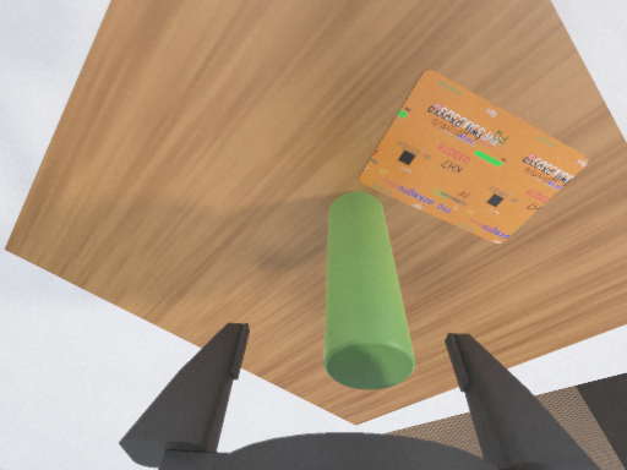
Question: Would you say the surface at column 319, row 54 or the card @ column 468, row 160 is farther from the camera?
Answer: Probably the card @ column 468, row 160.

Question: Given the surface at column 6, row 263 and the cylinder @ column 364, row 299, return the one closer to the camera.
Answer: Looks like the cylinder @ column 364, row 299.

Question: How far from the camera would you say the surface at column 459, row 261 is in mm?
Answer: Looks like 181 mm.

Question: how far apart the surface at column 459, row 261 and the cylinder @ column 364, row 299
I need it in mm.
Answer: Close to 102 mm.

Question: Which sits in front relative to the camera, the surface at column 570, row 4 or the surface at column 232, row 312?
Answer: The surface at column 570, row 4 is closer.

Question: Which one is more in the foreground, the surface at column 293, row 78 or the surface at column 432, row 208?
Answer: The surface at column 293, row 78 is nearer.

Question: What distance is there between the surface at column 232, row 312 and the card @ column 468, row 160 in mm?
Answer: I'd say 169 mm.

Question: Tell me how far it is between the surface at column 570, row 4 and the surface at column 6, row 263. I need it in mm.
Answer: Somewhere around 314 mm.

